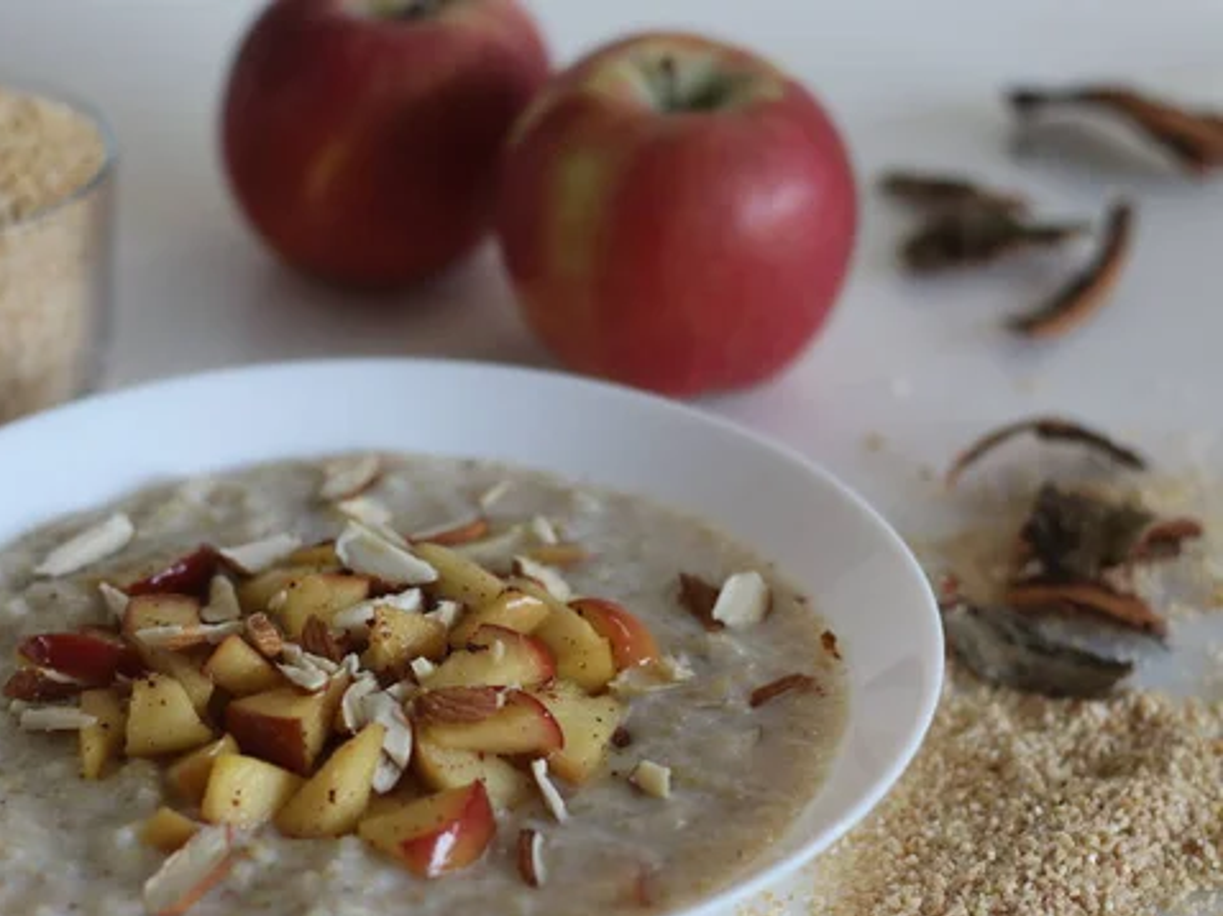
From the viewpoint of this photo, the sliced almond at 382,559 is 495 mm away.
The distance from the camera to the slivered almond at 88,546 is 509 mm.
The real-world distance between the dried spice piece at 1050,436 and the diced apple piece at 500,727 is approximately 175 mm.
